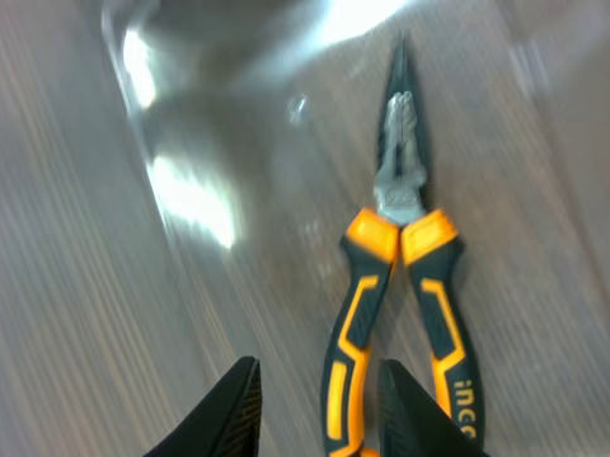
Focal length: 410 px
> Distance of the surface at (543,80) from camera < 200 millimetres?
Yes
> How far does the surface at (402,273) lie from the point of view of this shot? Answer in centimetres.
Close to 15.6 centimetres.
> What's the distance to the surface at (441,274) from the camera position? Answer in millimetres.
The depth is 135 millimetres.
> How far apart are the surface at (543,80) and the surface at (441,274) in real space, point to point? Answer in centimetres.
My estimate is 7.5 centimetres.
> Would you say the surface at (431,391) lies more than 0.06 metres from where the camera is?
Yes
